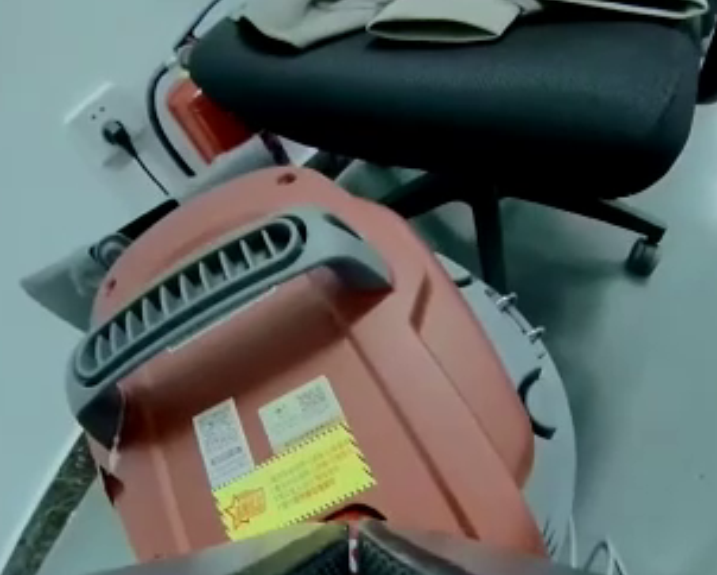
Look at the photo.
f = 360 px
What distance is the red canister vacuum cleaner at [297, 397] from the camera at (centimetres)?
13.8 cm
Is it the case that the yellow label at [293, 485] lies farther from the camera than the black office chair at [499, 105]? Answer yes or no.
no
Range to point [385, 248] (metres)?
0.169 m
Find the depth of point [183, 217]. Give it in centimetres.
20.4 cm
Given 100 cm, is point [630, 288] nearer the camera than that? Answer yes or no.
yes
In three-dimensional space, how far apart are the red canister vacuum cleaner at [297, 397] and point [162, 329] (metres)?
0.058 m
